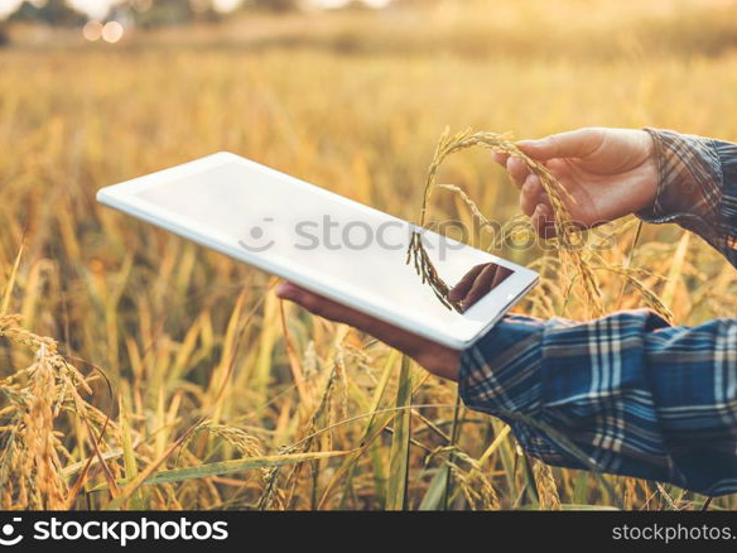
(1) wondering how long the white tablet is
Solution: 0.251 m.
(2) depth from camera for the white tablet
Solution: 0.693 m.
